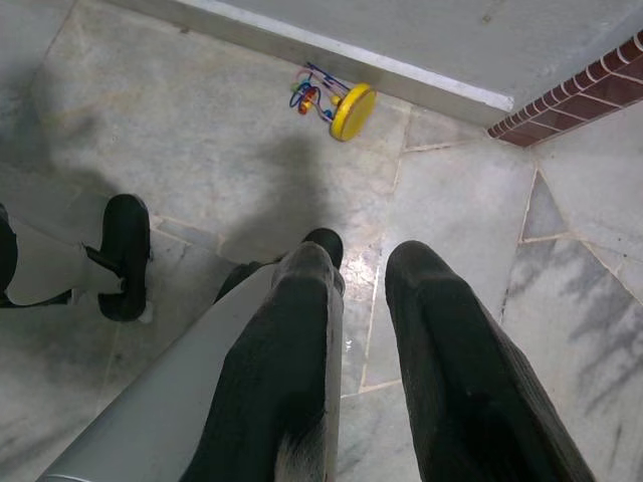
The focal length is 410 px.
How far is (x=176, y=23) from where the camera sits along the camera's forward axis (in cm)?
62.7

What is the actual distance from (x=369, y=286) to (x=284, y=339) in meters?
0.578

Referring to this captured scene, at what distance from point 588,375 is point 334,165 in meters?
0.512

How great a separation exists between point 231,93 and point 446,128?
33.5cm

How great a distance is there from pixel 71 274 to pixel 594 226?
712 mm

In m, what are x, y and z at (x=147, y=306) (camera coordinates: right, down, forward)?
(-0.274, 0.112, 0.643)

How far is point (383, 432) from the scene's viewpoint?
24.94 inches

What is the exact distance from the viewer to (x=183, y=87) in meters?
0.635

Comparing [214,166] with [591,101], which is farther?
[214,166]

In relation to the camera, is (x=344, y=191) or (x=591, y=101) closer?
(x=591, y=101)

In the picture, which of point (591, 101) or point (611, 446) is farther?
point (611, 446)

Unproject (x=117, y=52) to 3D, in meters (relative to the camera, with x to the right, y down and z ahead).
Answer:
(-0.321, -0.288, 0.640)

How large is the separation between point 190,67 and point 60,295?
393 mm

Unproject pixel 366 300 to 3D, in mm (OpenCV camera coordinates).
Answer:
(70, 100, 632)

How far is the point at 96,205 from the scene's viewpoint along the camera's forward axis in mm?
641

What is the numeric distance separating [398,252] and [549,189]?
623 mm

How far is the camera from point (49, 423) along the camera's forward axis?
645mm

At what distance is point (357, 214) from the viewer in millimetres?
629

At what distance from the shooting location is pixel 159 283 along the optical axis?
0.642 meters

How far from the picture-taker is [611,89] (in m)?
0.385

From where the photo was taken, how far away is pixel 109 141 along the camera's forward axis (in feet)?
2.100
